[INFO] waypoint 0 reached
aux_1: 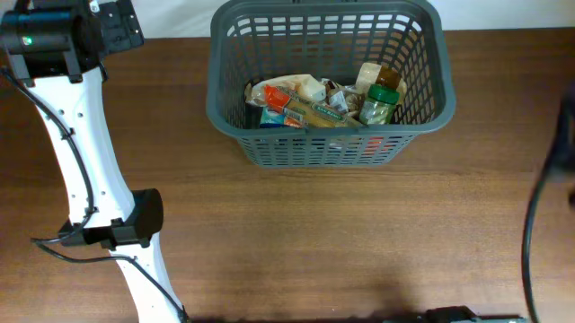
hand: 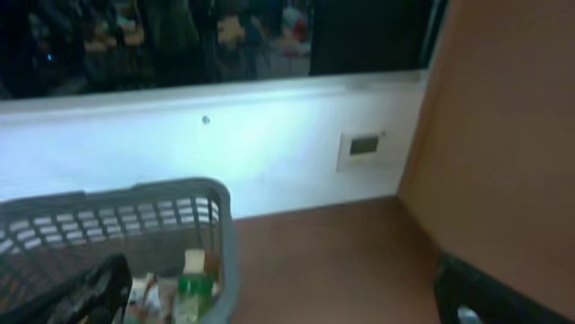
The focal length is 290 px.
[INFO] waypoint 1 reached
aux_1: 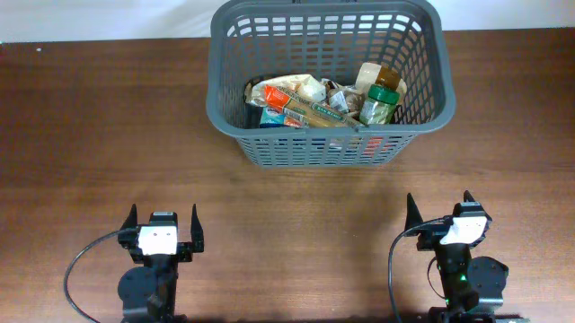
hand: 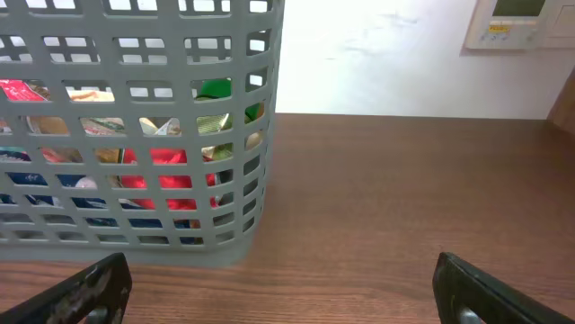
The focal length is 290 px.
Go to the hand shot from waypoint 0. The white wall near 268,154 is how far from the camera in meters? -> Roughly 0.762 metres.
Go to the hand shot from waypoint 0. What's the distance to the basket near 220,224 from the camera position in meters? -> Roughly 0.482 metres.
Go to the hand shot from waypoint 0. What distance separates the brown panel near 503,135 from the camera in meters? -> Roughly 0.576 metres.
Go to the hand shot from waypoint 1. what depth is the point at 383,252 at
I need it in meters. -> Roughly 0.306 metres.
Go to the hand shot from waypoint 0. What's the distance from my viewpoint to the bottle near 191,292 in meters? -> Roughly 0.525 metres.
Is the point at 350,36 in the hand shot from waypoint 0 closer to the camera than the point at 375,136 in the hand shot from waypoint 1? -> No.
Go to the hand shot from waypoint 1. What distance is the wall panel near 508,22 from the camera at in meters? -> Roughly 0.508 metres.
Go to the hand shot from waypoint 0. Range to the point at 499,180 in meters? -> Roughly 0.596 metres.
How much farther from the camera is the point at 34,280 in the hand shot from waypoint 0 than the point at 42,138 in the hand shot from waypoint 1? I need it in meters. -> 0.378 metres.
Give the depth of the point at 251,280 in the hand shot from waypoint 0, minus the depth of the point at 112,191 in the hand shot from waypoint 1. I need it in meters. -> 0.482 metres.
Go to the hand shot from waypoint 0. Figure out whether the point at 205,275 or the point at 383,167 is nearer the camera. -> The point at 205,275.
